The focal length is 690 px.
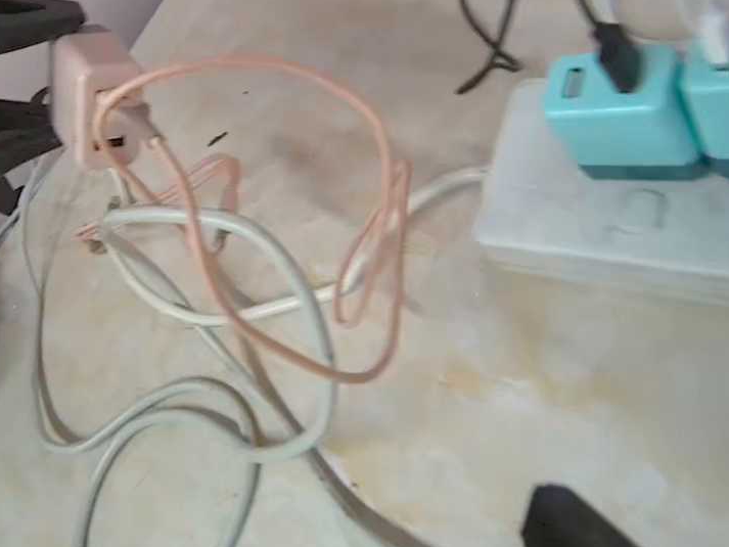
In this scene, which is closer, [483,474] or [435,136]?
[483,474]

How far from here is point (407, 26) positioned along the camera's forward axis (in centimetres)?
42.8

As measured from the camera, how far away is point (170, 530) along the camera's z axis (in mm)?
369

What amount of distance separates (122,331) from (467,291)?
238 mm

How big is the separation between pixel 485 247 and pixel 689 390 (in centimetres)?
8.0

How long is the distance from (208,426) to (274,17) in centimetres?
29.3

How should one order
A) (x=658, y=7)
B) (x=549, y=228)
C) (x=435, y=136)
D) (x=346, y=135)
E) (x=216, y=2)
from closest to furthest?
(x=549, y=228) < (x=658, y=7) < (x=435, y=136) < (x=346, y=135) < (x=216, y=2)

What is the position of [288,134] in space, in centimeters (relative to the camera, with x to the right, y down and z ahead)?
(-5.0, -8.6, 44.5)

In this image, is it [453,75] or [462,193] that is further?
[453,75]

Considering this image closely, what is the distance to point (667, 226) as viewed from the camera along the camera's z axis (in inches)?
10.81

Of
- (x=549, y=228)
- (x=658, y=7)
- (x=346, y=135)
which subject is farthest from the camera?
(x=346, y=135)

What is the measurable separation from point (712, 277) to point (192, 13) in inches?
18.14

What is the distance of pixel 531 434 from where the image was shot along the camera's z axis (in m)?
0.302

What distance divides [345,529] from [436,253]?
12.3 cm

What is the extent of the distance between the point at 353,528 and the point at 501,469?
67 millimetres

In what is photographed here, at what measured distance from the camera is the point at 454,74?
394mm

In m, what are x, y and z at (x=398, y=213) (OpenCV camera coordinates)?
(0.014, -0.031, 0.369)

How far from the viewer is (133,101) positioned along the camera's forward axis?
245mm

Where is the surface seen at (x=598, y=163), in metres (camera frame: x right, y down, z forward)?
(0.082, -0.041, 0.279)

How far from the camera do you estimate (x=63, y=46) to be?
23.8 cm

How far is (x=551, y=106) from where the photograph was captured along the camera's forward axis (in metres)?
0.262

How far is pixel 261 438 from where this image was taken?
364mm

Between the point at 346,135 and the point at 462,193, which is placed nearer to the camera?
the point at 462,193
